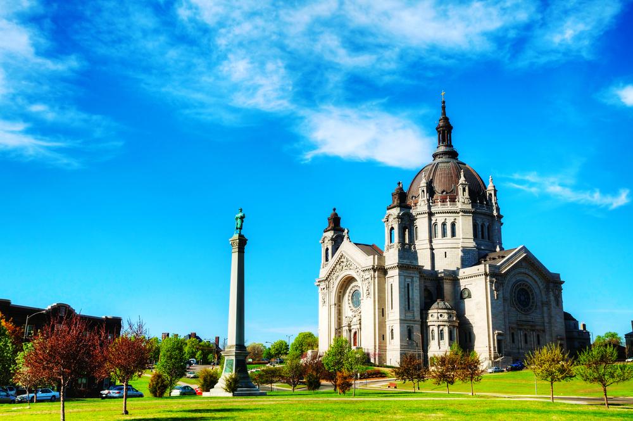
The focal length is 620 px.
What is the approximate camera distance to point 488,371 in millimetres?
78688

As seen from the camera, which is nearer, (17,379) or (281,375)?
(17,379)

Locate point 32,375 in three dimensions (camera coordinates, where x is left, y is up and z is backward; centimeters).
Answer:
(1368, -796, -2972)

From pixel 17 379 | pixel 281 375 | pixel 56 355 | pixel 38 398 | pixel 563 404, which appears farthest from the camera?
pixel 281 375

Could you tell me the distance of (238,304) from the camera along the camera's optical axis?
4375cm

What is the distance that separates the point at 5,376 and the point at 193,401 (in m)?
19.4

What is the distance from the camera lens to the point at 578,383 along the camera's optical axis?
188ft

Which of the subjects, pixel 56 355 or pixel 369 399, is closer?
pixel 56 355

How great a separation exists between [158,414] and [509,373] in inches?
2039

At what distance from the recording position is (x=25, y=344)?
48469mm

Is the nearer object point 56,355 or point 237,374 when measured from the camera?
point 56,355

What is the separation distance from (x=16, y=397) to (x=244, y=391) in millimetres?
20601

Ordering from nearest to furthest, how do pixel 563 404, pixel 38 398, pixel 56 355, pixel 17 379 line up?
pixel 56 355 → pixel 563 404 → pixel 17 379 → pixel 38 398

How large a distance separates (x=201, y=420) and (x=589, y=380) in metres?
25.1

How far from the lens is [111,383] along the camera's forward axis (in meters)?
73.6

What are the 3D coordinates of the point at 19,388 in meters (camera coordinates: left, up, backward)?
(28.15, -16.88, -58.53)

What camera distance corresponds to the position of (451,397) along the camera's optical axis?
135 feet

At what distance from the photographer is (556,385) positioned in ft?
186

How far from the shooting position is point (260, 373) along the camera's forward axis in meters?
68.1

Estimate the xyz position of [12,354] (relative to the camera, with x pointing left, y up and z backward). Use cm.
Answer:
(2488, -1175, -5044)

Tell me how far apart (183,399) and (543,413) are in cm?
2320

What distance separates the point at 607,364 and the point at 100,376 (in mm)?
31886

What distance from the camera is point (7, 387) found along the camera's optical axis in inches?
2199
